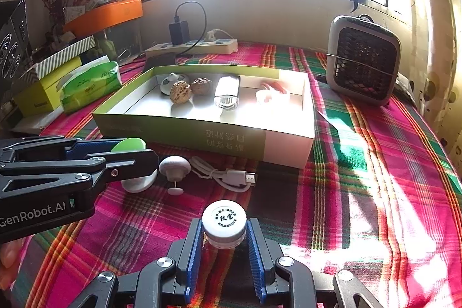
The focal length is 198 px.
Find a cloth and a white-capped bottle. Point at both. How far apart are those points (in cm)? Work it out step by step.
Cloth: pixel (368, 216), depth ≈ 12.6 cm
White-capped bottle: pixel (223, 223), depth ≈ 11.2 cm
Offset across the image ≈ 11.7 cm
Depth offset = 12.6 − 11.2 = 1.4 cm
Total distance = √(offset across the image² + depth offset²) = √(11.7² + 1.4²) = 11.8 cm
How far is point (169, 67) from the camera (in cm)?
27.3
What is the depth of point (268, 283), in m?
0.069
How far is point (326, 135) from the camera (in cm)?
19.2
